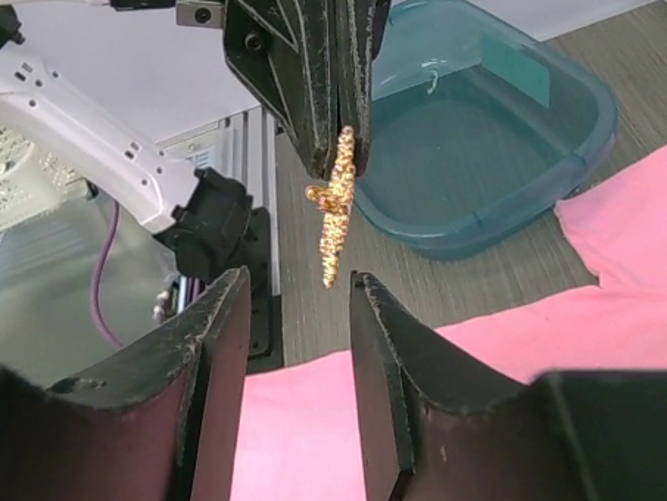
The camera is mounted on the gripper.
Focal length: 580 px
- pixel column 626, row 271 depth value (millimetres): 499
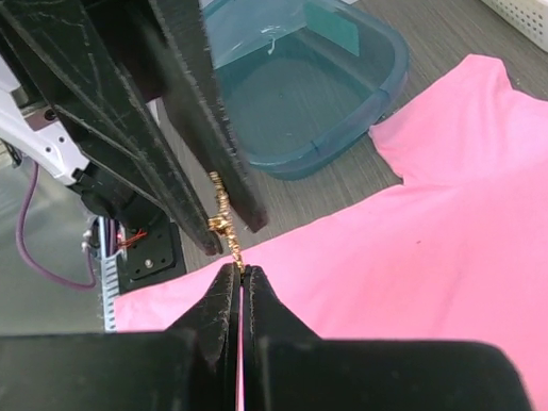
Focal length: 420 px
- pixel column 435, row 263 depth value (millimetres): 450
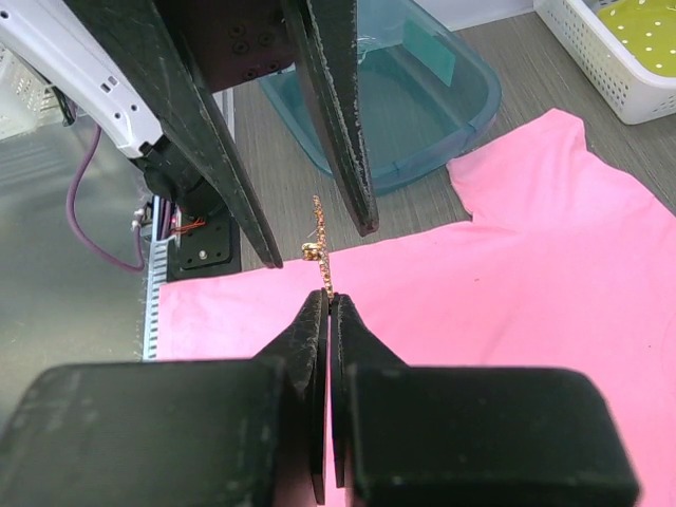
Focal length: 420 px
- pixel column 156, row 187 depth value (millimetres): 483
